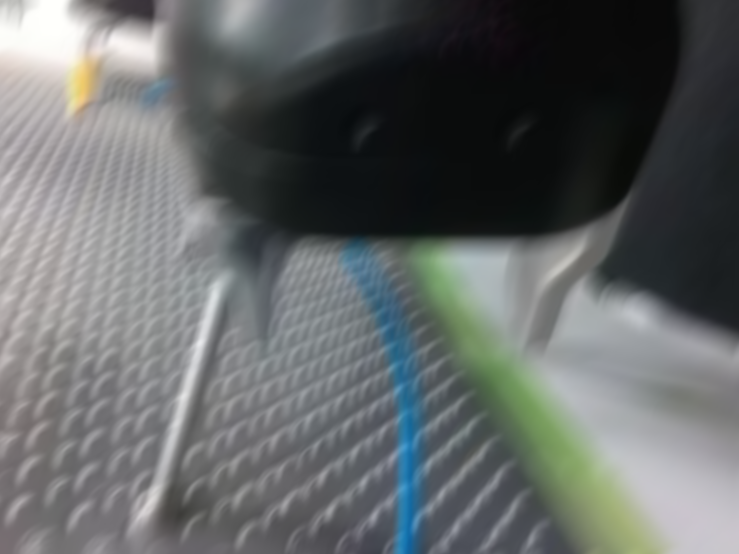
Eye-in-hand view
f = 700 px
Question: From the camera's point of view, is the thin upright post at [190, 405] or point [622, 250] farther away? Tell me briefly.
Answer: Point [622, 250] is deeper.

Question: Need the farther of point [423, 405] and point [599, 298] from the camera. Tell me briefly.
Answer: It's point [599, 298].

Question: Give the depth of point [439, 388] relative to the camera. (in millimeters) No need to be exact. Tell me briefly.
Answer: About 417 millimeters from the camera.

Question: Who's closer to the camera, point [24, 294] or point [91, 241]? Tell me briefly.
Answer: Point [24, 294] is closer to the camera.

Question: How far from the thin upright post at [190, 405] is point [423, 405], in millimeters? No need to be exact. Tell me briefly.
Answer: approx 184 millimeters

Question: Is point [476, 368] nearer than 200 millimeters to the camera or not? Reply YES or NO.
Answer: NO.

